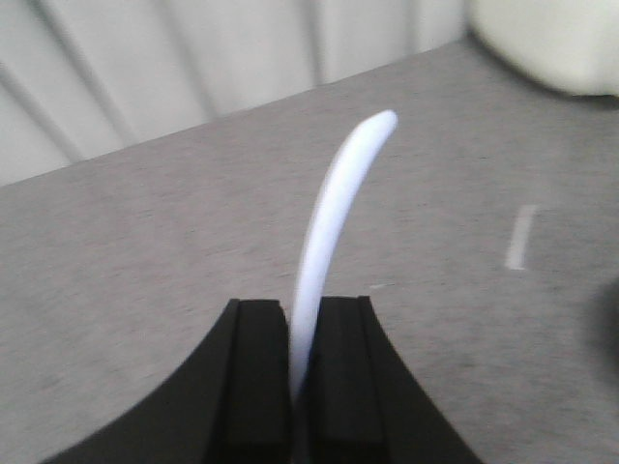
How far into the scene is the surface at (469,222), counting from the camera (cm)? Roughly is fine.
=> 42 cm
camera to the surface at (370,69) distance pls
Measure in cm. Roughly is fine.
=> 57 cm
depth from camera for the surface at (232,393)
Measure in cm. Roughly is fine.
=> 8 cm
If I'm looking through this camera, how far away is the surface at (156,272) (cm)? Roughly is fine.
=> 43 cm
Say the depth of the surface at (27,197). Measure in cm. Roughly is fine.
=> 50 cm
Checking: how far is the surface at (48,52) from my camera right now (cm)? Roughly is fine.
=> 43 cm
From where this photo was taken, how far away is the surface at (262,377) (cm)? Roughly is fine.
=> 9 cm
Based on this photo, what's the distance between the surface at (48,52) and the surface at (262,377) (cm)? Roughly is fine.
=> 43 cm
